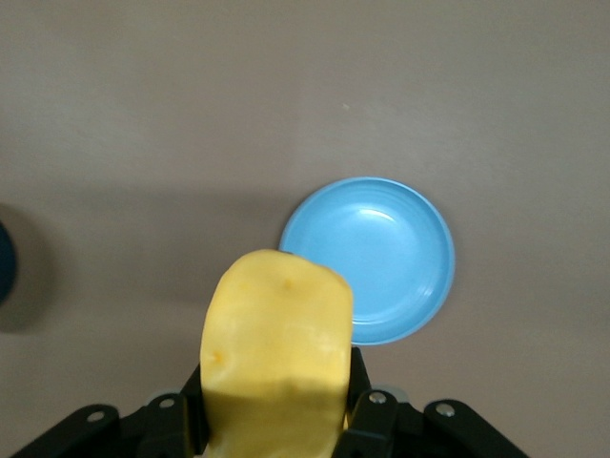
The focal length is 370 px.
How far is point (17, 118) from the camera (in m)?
0.440
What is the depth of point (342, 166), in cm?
42.5
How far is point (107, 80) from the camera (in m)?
0.426
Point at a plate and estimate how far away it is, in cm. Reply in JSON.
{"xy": [369, 228], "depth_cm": 42.8}
